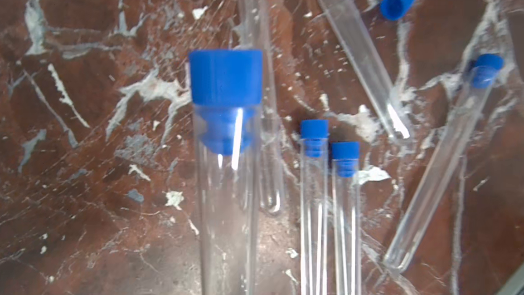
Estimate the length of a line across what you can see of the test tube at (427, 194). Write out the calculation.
True size ~ 16.0 cm
Endpoints: (393, 271), (492, 54)
Size in the image = sqrt((492 - 393)**2 + (271 - 54)**2) = 239 px
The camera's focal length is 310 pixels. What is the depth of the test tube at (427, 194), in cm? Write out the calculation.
Distance from the camera = focal length * true size / size in the image = 310 * 16.0 / 239 = 20.8 cm
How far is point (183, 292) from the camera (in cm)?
17.3
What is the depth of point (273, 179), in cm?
18.4
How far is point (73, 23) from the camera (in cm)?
14.7
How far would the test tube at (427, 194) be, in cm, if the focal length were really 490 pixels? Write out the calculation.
Distance from the camera = focal length * true size / size in the image = 490 * 16.0 / 239 = 32.8 cm
